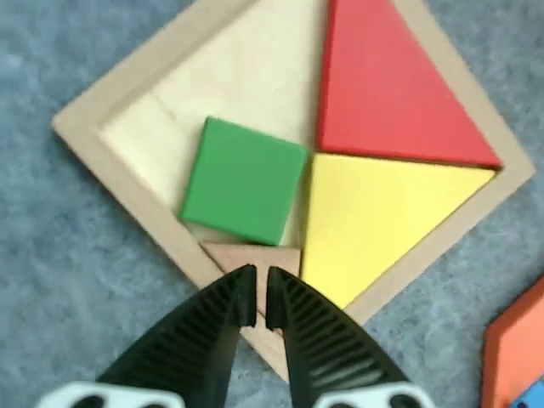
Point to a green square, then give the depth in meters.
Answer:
(242, 179), 0.130 meters

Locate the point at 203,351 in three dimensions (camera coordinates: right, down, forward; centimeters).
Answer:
(-1.8, 3.3, 8.6)

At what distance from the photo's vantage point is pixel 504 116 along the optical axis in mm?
153

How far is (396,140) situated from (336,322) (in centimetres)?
7.2

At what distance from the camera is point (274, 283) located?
11.3 cm

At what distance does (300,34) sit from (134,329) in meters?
0.12

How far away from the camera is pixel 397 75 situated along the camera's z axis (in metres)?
0.14

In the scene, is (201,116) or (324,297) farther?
(201,116)

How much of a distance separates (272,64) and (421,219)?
0.08 m

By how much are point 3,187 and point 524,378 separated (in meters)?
0.21

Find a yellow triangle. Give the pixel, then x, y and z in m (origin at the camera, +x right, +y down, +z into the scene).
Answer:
(373, 212), at (0.033, 0.003, 0.139)

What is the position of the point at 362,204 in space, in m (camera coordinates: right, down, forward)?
(0.029, 0.000, 0.138)

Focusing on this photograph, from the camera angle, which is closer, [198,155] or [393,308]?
[198,155]

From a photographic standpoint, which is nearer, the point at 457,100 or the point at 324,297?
the point at 324,297

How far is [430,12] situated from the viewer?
0.477ft

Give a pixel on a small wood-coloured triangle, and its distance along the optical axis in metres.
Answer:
(255, 253), 0.138 metres

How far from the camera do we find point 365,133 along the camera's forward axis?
0.445 feet

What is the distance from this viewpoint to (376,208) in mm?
139

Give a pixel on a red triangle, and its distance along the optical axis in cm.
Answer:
(382, 93), 13.5 cm

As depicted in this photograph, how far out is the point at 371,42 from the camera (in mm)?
133

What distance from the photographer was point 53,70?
129mm

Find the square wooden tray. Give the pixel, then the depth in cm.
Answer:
(93, 128), 12.4 cm
